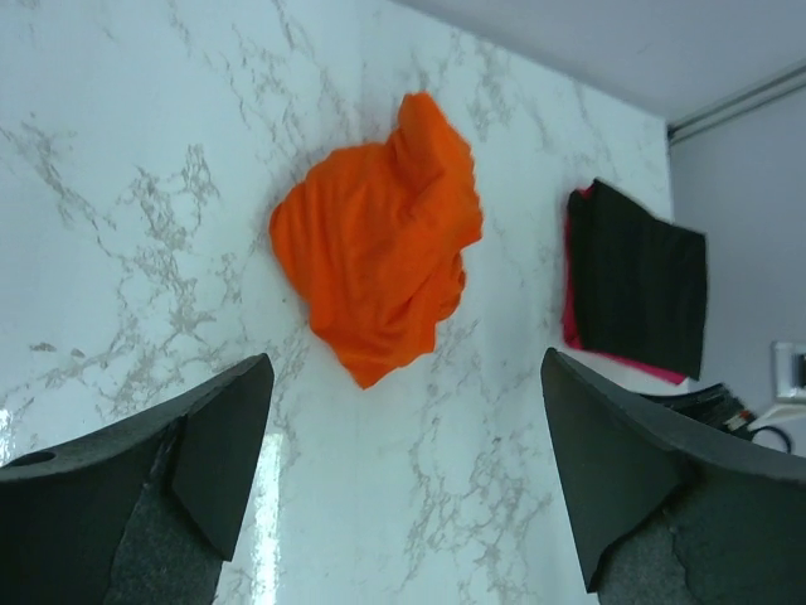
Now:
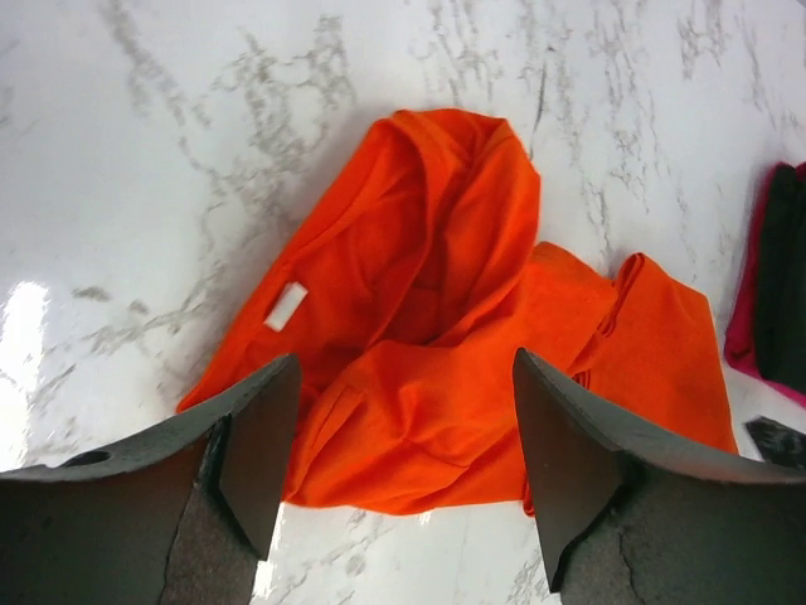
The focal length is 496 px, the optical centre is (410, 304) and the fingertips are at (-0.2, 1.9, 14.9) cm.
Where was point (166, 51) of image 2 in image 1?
[81, 183]
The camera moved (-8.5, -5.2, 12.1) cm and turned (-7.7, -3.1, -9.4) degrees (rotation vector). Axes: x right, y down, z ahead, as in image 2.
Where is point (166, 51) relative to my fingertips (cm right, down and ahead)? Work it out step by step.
Same point in image 1: (81, 183)
Lens distortion: small, but there's too little parallax to triangulate reliably
Estimated depth ≈ 23.7 cm
Right of the camera ≈ -11.8 cm
Down from the camera ≈ -12.3 cm
From the fingertips = (right, down, depth) - fingertips = (-11.8, -12.3, 23.7) - (-0.2, 1.9, 14.9) = (-11.6, -14.2, 8.8) cm
Between the fingers? no
